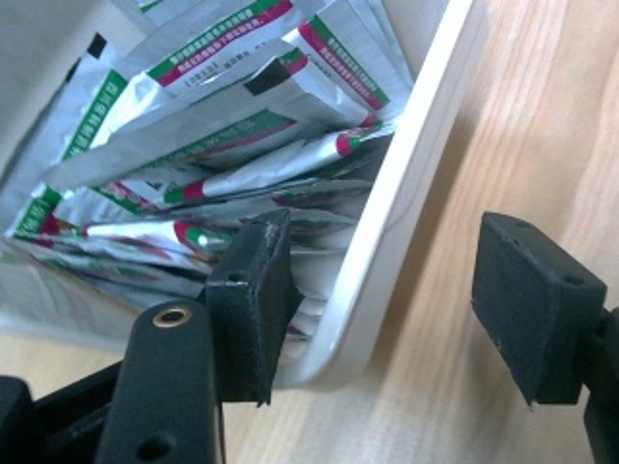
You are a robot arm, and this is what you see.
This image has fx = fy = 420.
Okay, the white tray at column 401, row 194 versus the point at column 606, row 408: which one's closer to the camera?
The point at column 606, row 408.

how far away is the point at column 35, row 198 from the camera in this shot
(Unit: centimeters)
16.3 centimeters.

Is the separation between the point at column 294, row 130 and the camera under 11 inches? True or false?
True.

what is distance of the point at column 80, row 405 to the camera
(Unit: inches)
2.7 inches.

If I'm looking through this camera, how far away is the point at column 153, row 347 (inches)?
2.6 inches.

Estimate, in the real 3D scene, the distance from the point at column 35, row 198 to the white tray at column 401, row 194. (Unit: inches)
5.4 inches.

